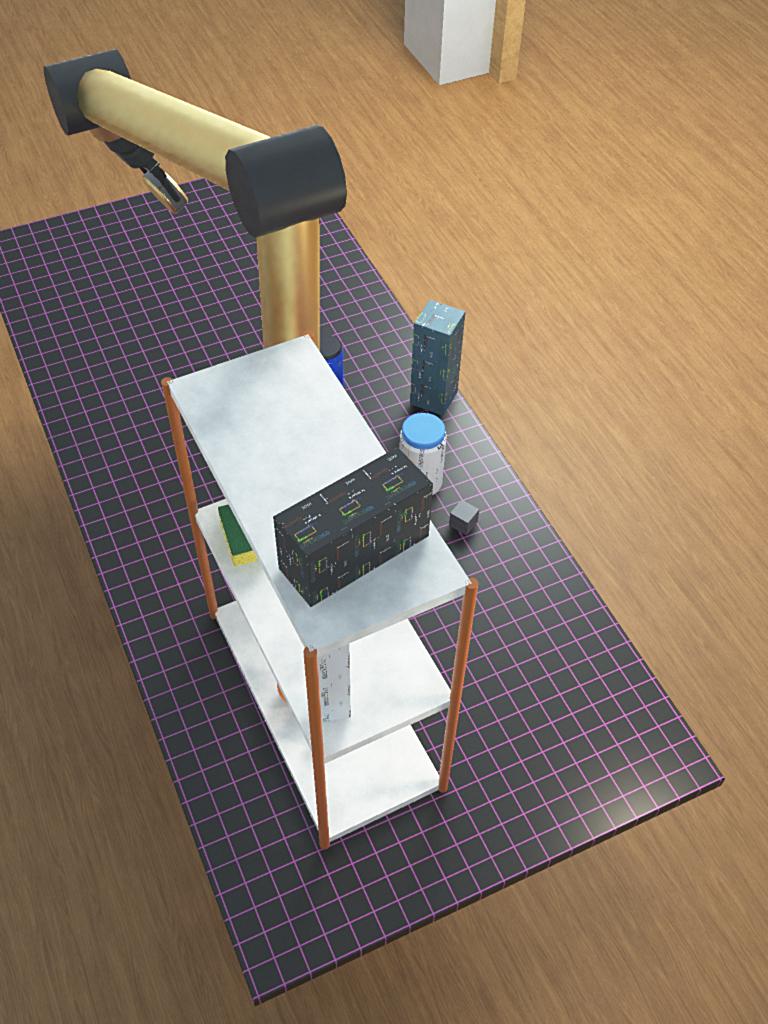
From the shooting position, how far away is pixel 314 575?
1.141 metres

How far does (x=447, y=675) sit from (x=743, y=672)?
3.390 ft

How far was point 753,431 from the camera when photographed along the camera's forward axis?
2.944 meters

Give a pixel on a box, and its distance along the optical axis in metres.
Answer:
[353,525], 1.130 metres

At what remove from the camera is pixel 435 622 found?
1822 mm

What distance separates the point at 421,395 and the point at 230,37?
8.544ft

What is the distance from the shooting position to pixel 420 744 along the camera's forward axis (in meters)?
1.671

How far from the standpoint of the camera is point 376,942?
1512 mm

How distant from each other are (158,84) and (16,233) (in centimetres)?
173.9

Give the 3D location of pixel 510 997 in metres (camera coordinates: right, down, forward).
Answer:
(0.238, 0.914, 2.074)

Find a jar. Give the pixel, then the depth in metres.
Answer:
[425,445], 1.863 metres

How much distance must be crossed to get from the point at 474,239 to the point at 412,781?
7.141 feet

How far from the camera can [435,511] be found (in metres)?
1.961

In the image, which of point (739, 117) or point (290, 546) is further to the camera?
point (739, 117)

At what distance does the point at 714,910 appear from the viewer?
2.178m

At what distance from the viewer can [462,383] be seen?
9.956 ft

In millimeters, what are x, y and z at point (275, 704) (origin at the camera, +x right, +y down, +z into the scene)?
(-168, 298, 1707)

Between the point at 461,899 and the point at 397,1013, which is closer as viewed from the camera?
the point at 461,899

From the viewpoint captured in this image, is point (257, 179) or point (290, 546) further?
point (257, 179)
